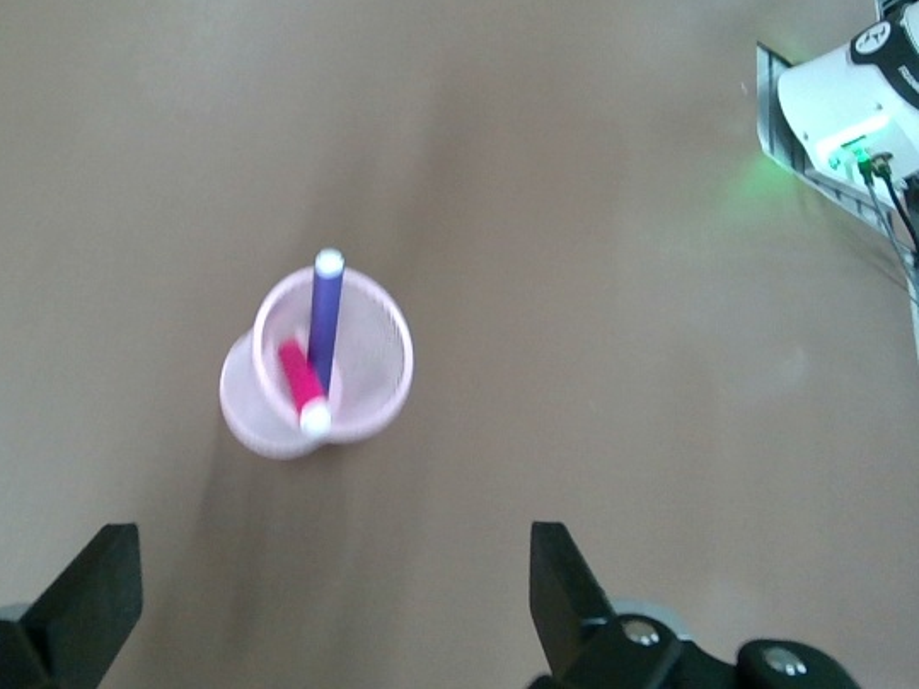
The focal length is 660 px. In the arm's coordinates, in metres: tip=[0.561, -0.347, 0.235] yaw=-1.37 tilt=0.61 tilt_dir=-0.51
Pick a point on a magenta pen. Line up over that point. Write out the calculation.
Magenta pen: pixel (295, 377)
Where the gripper would land: (188, 539)
Offset right in the picture ≈ 0.039 m
Offset up in the picture ≈ 0.080 m
Picture right, in the arm's axes = (cos(yaw), sin(yaw)) = (cos(-1.37), sin(-1.37)) = (0.199, -0.980)
Picture up, in the arm's axes = (-sin(yaw), cos(yaw)) = (0.980, 0.199)
Move = offset right × picture right + offset up × picture up = 0.039 × (0.199, -0.980) + 0.080 × (0.980, 0.199) = (0.086, -0.022) m
Goal = tip + move = (0.561, -0.347) + (0.086, -0.022) = (0.647, -0.369) m
Length of the move = √(0.086² + (-0.022)²) = 0.089 m
Lined up before moving (within 0.02 m)? 0.089 ≥ 0.02, so no
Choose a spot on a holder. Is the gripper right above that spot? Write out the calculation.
Holder: pixel (377, 382)
Where the gripper would land: (188, 539)
Offset right in the picture ≈ 0.095 m
Offset up in the picture ≈ 0.086 m
Picture right, in the arm's axes = (cos(yaw), sin(yaw)) = (cos(-1.37), sin(-1.37)) = (0.199, -0.980)
Picture up, in the arm's axes = (-sin(yaw), cos(yaw)) = (0.980, 0.199)
Move = offset right × picture right + offset up × picture up = 0.095 × (0.199, -0.980) + 0.086 × (0.980, 0.199) = (0.103, -0.076) m
Goal = tip + move = (0.561, -0.347) + (0.103, -0.076) = (0.664, -0.423) m
Length of the move = √(0.103² + (-0.076)²) = 0.128 m
Lined up (within 0.02 m)? 0.128 ≥ 0.02, so no
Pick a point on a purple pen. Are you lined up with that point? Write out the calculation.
Purple pen: pixel (324, 318)
Where the gripper would land: (188, 539)
Offset right in the picture ≈ 0.045 m
Offset up in the picture ≈ 0.105 m
Picture right, in the arm's axes = (cos(yaw), sin(yaw)) = (cos(-1.37), sin(-1.37)) = (0.199, -0.980)
Picture up, in the arm's axes = (-sin(yaw), cos(yaw)) = (0.980, 0.199)
Move = offset right × picture right + offset up × picture up = 0.045 × (0.199, -0.980) + 0.105 × (0.980, 0.199) = (0.112, -0.023) m
Goal = tip + move = (0.561, -0.347) + (0.112, -0.023) = (0.673, -0.370) m
Length of the move = √(0.112² + (-0.023)²) = 0.114 m
Lined up (within 0.02 m)? 0.114 ≥ 0.02, so no
